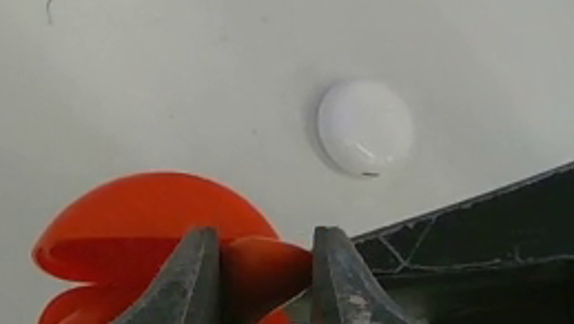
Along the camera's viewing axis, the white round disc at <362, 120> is 40.7 centimeters out.
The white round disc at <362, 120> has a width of 4.7 centimeters.
